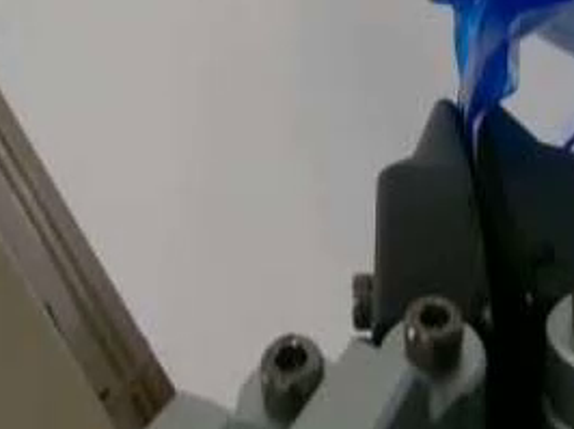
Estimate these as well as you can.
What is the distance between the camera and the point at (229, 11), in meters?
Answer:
0.660 meters.
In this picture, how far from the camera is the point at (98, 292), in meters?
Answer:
The camera is 3.173 meters from the point at (98, 292).
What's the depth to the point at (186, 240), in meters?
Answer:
0.826 meters from the camera.
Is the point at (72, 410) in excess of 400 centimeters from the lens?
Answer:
No
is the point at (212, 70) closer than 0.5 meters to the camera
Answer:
No
